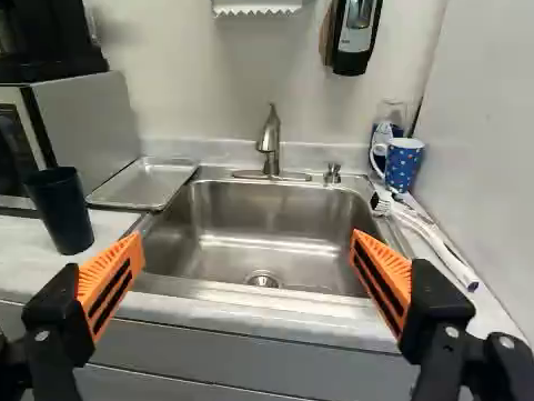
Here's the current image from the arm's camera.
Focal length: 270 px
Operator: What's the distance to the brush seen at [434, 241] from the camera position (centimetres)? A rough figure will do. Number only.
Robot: 55
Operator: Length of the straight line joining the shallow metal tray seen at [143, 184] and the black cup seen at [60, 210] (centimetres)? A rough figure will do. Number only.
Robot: 34
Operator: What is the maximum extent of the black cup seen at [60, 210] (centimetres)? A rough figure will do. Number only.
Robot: 18
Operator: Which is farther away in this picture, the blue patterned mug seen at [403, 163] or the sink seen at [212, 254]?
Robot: sink
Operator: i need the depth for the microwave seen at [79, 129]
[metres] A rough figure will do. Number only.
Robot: 0.67
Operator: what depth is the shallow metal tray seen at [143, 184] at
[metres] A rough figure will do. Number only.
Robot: 0.84
